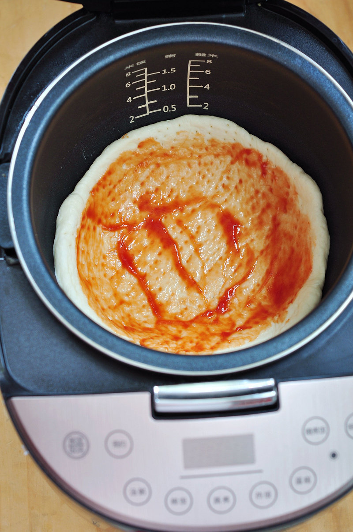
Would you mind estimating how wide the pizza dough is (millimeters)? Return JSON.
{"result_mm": 204}

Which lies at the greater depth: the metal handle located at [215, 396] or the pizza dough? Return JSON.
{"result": "pizza dough"}

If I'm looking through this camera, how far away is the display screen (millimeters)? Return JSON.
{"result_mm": 430}

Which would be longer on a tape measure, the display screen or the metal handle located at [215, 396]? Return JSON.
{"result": "metal handle"}

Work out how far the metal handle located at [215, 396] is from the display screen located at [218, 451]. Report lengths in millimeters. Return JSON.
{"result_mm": 34}

